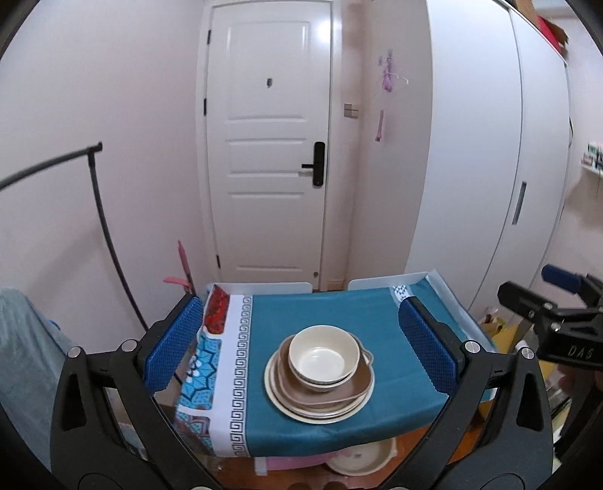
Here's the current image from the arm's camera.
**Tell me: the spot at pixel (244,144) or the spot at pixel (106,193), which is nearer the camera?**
I'd say the spot at pixel (106,193).

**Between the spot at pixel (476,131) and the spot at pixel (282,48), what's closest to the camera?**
I'd say the spot at pixel (476,131).

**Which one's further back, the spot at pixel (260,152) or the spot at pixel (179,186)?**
The spot at pixel (260,152) sits farther back.

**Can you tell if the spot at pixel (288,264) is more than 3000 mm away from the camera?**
No

